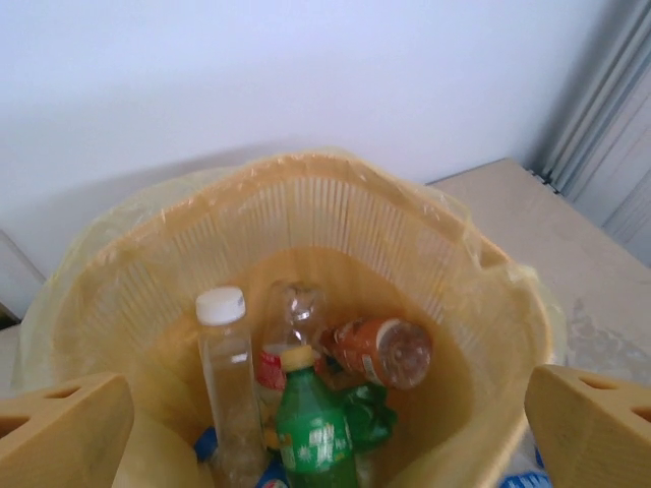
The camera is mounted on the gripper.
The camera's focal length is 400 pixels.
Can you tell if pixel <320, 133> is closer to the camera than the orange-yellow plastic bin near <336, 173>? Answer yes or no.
No
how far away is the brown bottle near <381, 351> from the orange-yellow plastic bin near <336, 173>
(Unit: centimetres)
15.0
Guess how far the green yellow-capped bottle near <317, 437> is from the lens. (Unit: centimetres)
30.8
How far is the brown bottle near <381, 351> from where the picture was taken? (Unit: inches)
12.9
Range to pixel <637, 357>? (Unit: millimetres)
532
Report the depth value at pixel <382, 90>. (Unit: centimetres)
56.3
